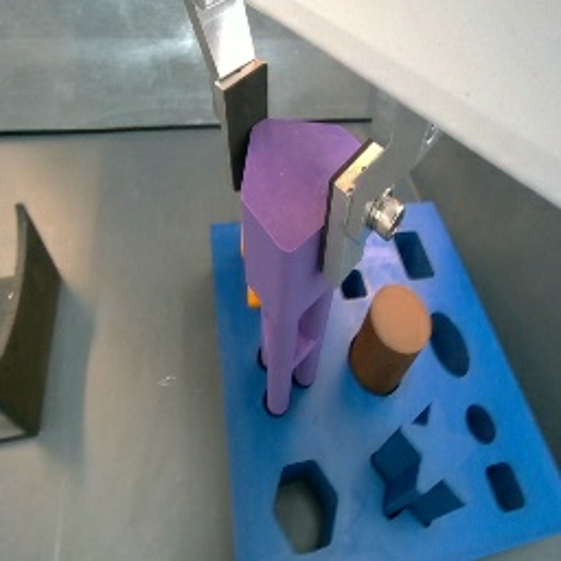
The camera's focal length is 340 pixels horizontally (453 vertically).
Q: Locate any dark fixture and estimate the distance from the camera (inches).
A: x=27, y=329, 10.4 inches
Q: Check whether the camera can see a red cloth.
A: No
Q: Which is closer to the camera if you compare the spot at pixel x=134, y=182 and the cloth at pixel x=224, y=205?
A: Not in view
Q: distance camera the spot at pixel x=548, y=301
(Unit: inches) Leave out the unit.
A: 11.6
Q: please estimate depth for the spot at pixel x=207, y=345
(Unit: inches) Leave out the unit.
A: 12.5
